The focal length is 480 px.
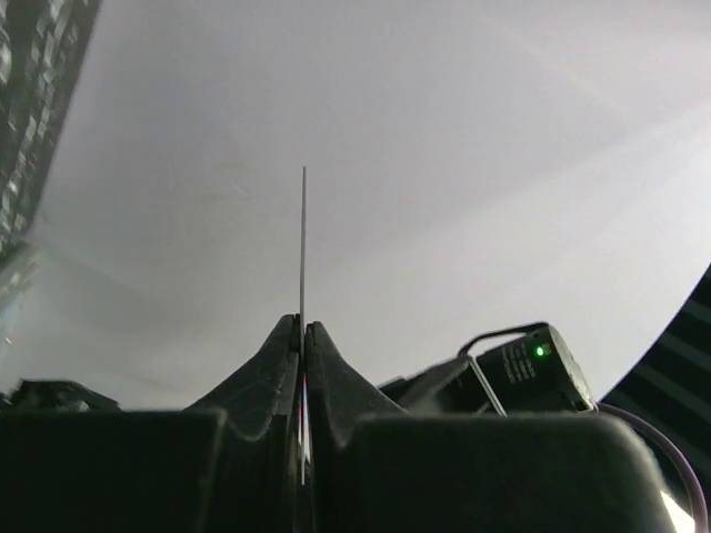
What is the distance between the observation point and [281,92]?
59.8 centimetres

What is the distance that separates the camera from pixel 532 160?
72.0cm

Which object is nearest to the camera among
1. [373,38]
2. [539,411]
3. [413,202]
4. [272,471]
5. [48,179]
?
[272,471]

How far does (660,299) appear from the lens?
864 millimetres

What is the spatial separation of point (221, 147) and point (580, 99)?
19.77 inches

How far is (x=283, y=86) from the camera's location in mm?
596

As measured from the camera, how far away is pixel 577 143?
0.728m

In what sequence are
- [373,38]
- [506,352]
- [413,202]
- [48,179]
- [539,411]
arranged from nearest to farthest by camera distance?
[539,411], [506,352], [48,179], [373,38], [413,202]

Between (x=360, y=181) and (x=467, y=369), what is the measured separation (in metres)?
0.465

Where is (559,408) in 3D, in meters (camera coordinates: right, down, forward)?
(0.119, 0.083, 0.292)

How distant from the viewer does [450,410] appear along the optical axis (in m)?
0.237

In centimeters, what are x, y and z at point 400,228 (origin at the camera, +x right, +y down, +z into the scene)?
(6.3, -5.5, 70.7)

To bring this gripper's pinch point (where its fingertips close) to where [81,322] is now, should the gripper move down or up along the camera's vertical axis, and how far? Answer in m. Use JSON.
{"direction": "down", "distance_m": 0.059}

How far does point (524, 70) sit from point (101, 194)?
0.583 m

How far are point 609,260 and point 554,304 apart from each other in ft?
0.358

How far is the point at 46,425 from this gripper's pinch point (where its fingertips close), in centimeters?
11.8

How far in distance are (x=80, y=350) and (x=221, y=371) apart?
0.203 meters

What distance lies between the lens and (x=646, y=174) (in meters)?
0.769

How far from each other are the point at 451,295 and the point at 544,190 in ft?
0.681

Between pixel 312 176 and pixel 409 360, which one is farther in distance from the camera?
pixel 409 360

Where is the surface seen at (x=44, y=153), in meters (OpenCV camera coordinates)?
(-0.329, -0.120, 0.478)

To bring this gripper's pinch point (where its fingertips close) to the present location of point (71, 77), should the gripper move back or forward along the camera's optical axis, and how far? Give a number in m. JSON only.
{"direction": "forward", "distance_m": 0.324}

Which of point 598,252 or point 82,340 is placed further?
point 598,252

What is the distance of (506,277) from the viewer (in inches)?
30.56

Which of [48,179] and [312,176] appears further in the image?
[312,176]

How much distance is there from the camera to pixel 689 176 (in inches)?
30.98

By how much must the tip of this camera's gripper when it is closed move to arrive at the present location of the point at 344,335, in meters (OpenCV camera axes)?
(-0.001, 0.088, 0.597)
